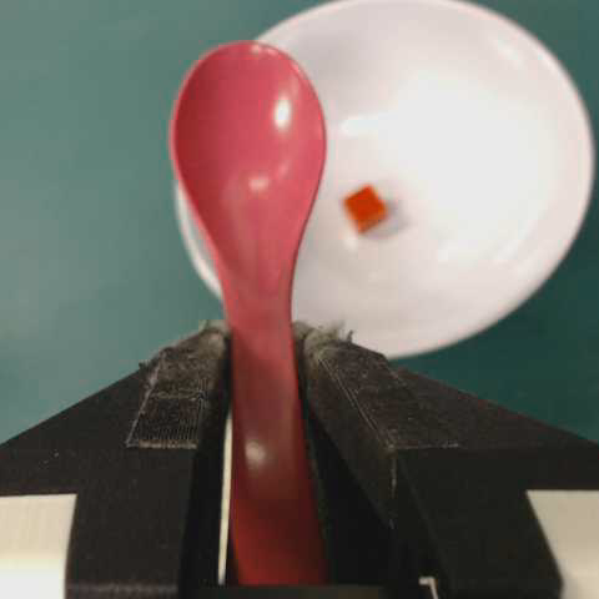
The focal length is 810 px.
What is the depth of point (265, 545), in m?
0.141
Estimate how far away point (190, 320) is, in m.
0.372
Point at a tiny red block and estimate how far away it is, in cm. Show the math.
Pixel: (365, 207)
Opposite edges: (355, 191), (377, 226)
Apparent span = sqrt((377 - 355)^2 + (226 - 191)^2) = 41 px
Physical span: about 1.9 cm
Distance = focal length * physical span / apparent span = 810 * 1.9 / 41 = 37.5 cm
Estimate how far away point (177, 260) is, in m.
0.383
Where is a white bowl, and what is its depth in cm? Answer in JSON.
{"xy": [481, 276], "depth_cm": 31.6}
